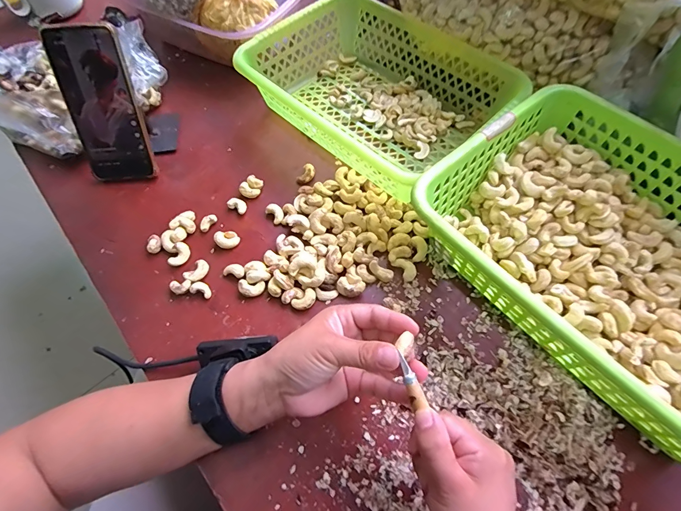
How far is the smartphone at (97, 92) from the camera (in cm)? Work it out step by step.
Edges: (74, 23), (126, 180)
Physical size across the view ≈ 19.2 cm
Apparent size = √((126 - 74)² + (180 - 23)²) = 165 px
Focal length ≈ 350 px
Depth = focal length × physical size / apparent size = 350 × 19.2 / 165 = 40.7 cm
